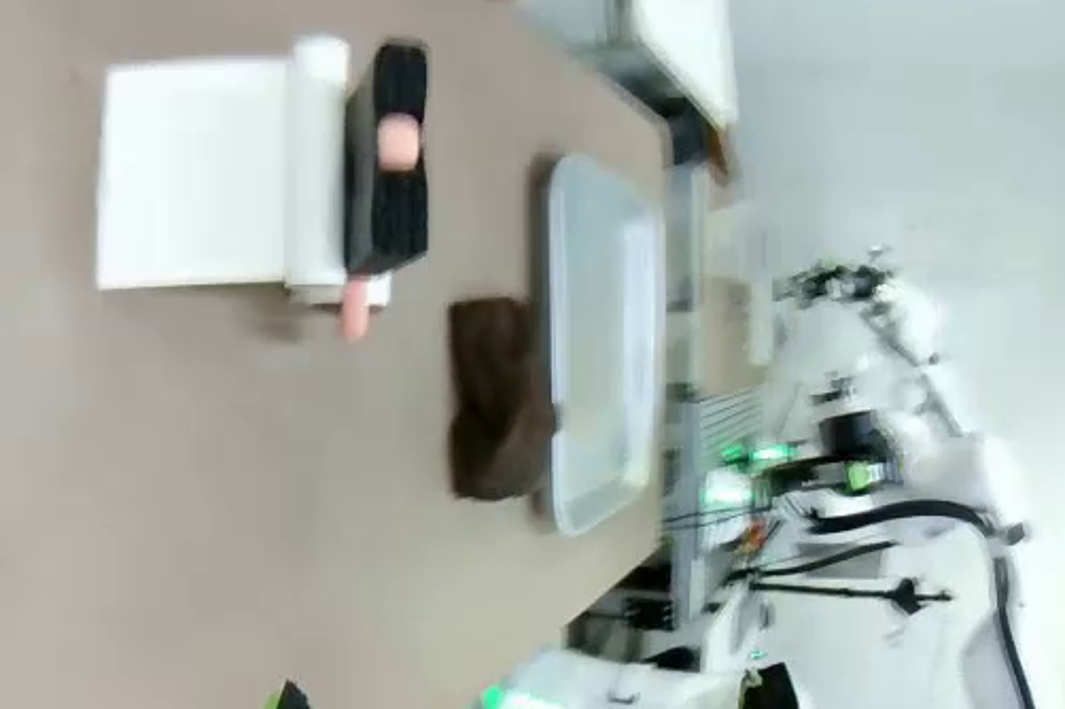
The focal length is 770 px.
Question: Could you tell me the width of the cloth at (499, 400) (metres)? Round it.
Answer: around 0.07 m

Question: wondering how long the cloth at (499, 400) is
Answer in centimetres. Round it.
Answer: around 16 cm

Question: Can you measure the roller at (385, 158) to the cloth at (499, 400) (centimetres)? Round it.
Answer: around 33 cm

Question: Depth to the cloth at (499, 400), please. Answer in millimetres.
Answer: around 580 mm

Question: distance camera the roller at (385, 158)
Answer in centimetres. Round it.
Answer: around 26 cm

